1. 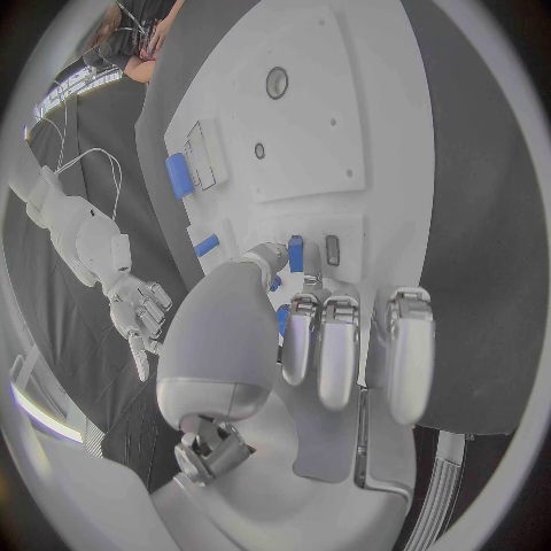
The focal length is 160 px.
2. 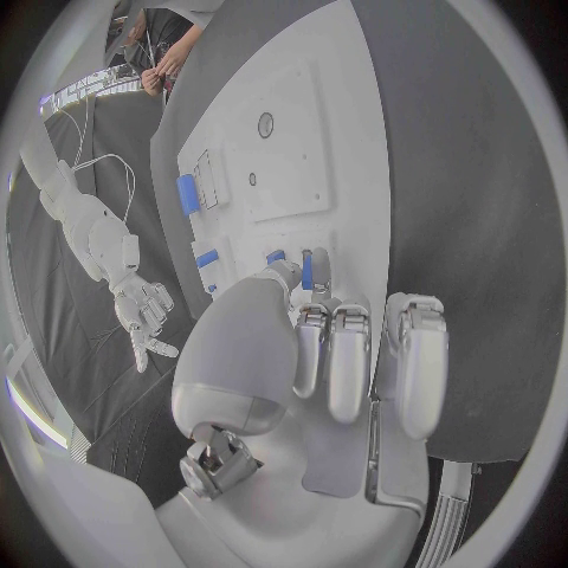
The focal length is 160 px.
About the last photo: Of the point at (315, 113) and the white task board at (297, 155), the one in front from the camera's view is the point at (315, 113).
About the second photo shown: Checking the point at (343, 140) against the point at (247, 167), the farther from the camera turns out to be the point at (247, 167).
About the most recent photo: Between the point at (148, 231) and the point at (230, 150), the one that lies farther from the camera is the point at (148, 231).
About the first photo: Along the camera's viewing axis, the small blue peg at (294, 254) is 13.6 centimeters out.
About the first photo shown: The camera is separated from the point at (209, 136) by 14.5 centimeters.
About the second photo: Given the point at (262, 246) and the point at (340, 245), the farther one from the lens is the point at (262, 246).
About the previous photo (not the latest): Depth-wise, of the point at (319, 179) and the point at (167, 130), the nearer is the point at (319, 179).
